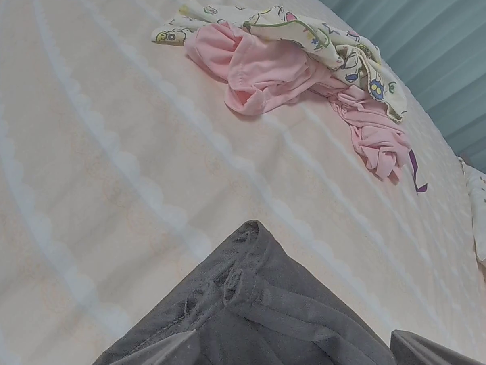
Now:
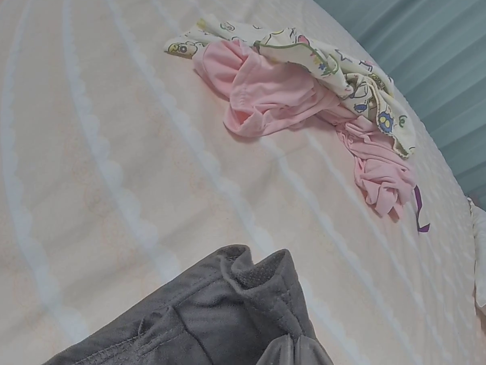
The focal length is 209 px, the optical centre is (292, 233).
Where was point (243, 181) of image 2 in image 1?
[255, 157]
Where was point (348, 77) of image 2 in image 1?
[338, 49]
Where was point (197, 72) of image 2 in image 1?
[190, 58]
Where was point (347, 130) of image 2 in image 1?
[340, 100]
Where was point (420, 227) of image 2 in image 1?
[418, 188]
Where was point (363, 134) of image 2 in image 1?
[356, 103]
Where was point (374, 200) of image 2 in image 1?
[374, 165]
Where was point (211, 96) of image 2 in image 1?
[207, 79]
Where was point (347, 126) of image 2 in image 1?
[340, 96]
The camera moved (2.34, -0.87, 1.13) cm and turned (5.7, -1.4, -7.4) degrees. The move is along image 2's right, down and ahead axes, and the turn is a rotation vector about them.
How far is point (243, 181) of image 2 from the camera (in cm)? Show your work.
Match in image 1: (255, 157)
Lens distortion: small
Without the rotation = (255, 157) rotated by (-5.7, 1.4, 7.4) degrees = (270, 176)
Shift in x = 270 - 243 = 27 px
Pixels from centre = 270 - 292 = -22 px
Depth = (focal length * move right - pixels from centre * move ahead) / shift = (209 * 2.34 - (-22) * 1.13) / 27 = (489.06 - (-24.86)) / 27 = 513.92 / 27 = 19.0 cm
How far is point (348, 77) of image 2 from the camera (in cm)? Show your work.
Match in image 1: (338, 49)
Lens distortion: too large to triangulate
Depth by eye ≈ 24.7 cm
